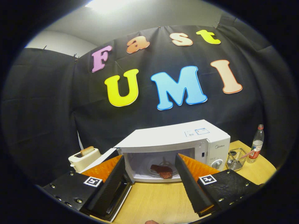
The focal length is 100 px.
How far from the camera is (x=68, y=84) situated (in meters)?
0.752

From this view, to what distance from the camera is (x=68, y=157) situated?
0.596m

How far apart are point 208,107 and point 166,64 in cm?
45.1

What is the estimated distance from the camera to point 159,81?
2.223ft

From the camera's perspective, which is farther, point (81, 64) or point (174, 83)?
point (81, 64)

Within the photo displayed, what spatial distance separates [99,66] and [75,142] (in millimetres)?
860

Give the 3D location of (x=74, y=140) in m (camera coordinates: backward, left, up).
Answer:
(-0.733, 0.709, -0.291)

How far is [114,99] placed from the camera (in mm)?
765

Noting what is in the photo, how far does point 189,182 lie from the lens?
0.237 ft

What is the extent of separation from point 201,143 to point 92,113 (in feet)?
2.779

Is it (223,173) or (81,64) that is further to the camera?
(81,64)

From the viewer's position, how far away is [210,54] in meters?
0.549

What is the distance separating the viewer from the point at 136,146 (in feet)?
0.926

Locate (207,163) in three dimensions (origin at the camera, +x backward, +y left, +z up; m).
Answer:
(-0.229, -0.173, -0.173)

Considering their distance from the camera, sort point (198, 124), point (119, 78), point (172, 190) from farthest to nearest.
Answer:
point (119, 78), point (198, 124), point (172, 190)

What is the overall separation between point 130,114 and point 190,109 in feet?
1.371

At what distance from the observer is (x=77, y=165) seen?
13.34 inches

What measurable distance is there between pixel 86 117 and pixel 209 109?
98.2cm

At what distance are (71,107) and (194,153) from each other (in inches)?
41.78

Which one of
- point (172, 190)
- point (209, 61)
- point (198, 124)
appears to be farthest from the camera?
point (209, 61)

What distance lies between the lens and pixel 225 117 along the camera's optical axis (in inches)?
20.74

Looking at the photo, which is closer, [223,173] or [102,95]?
[223,173]

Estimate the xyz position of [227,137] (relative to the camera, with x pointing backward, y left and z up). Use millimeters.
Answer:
(-209, -212, -77)
